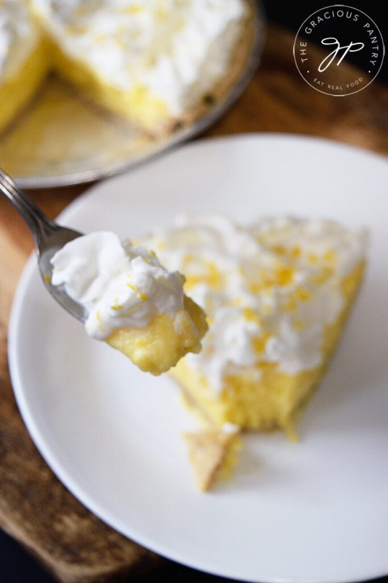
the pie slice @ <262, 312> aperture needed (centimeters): 10
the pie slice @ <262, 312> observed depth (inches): 16
